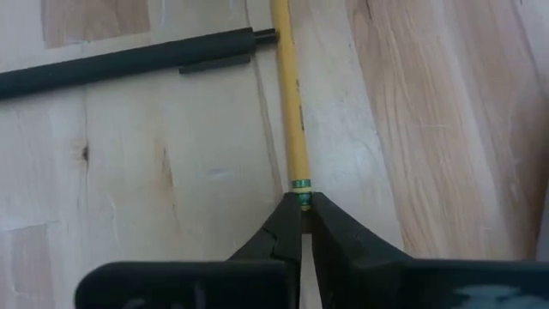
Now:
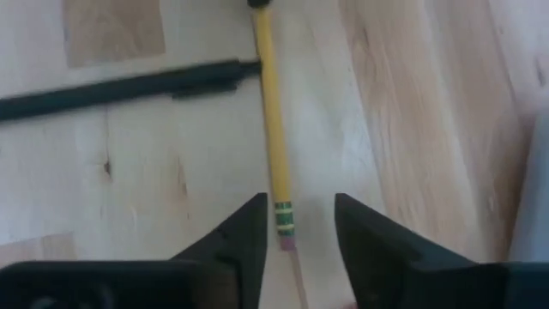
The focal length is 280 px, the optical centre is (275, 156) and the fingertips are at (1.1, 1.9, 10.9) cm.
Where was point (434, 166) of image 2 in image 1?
[448, 150]
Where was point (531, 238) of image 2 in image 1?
out of view
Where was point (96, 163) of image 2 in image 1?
[73, 149]
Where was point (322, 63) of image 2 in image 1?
[323, 38]
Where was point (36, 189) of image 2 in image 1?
[6, 178]
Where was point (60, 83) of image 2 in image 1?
[35, 64]
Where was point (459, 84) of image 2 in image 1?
[474, 59]
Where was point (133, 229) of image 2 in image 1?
[112, 224]
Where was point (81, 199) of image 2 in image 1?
[55, 190]
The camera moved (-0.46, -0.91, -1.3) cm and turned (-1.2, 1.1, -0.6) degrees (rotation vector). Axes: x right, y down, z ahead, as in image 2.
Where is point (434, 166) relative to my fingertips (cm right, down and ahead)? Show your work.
Same point in image 1: (448, 150)
Lens distortion: small
Corrected for the turn = (448, 150) rotated by (1.2, -1.1, 0.6) degrees = (441, 146)
Parallax in y = 146 − 166 = -20 px
Pixels from centre = 146 − 156 = -10 px
Depth = (focal length × move down − pixels from centre × move ahead) / parallax = (280 × (-0.91) − (-10) × (-1.3)) / (-20) = (-254.8 − 13) / (-20) = -267.8 / (-20) = 13.4 cm
Right of the camera = (x − centre x) × depth / focal length = (434 − 275) × 13.4 / 280 = 7.6 cm
Down from the camera = (y − centre y) × depth / focal length = (166 − 156) × 13.4 / 280 = 0.5 cm
Offset = (right, down, depth) − fingertips = (7.6, 0.5, 13.4) − (1.1, 1.9, 10.9) = (6.5, -1.4, 2.5) cm
Between the fingers? no
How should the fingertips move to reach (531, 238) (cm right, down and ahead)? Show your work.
Same point in image 1: out of view, so can't triangulate
Depth by eye ≈ 11.4 cm
Right of the camera ≈ 10.6 cm
Down from the camera ≈ 3.4 cm
Offset = (right, down, depth) − fingertips = (10.6, 3.4, 11.4) − (1.1, 1.9, 10.9) = (9.5, 1.5, 0.5) cm
Between the fingers? no
